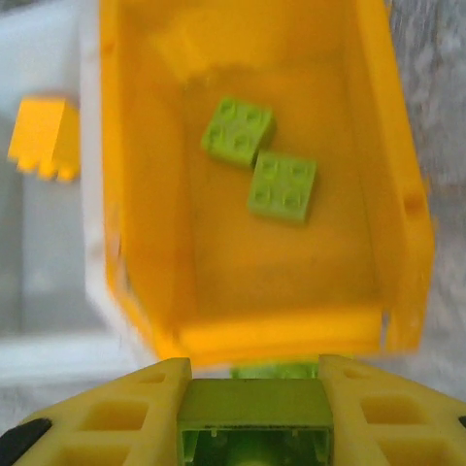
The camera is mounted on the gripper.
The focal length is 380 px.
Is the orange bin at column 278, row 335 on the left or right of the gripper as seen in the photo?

Right

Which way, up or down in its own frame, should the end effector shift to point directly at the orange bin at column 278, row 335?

Down

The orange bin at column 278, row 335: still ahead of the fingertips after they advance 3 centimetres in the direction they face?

Yes

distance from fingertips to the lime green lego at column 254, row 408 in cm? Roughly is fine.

2 centimetres

